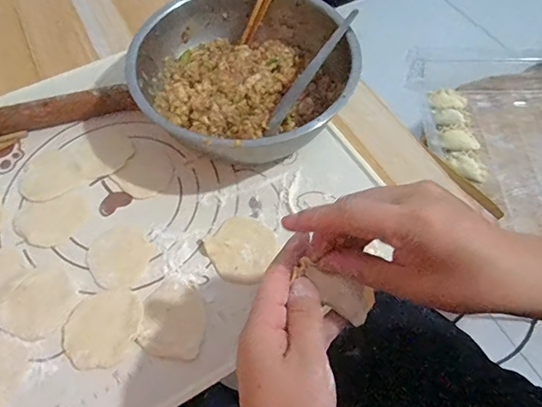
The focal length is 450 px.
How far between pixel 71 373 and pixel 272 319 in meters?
0.20

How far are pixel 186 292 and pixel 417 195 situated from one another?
23.1cm

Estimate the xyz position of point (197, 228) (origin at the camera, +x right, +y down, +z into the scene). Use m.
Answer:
(-0.071, 0.024, 0.433)

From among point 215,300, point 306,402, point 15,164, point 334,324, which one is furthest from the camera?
point 15,164

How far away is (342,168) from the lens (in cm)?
46.6

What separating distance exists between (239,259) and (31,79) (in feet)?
1.18

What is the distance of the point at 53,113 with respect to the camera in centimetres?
47.0

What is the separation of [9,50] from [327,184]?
45.1 cm

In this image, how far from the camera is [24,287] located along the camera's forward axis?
400 millimetres

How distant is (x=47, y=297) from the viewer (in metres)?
0.40

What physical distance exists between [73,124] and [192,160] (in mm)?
146

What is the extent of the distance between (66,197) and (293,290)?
28.2cm

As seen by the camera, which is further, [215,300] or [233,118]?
[233,118]

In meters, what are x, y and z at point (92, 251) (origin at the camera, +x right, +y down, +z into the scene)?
(-0.167, 0.044, 0.419)

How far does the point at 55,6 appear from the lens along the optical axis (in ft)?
1.97

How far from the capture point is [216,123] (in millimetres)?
475

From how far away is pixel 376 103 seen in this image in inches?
20.27

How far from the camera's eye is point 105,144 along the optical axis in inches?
18.78

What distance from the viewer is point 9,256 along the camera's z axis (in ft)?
1.36

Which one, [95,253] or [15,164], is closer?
[95,253]

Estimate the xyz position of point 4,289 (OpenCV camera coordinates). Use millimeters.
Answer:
(-238, 76, 399)

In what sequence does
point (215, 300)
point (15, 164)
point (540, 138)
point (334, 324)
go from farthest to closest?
1. point (540, 138)
2. point (15, 164)
3. point (215, 300)
4. point (334, 324)

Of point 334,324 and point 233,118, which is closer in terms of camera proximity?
point 334,324
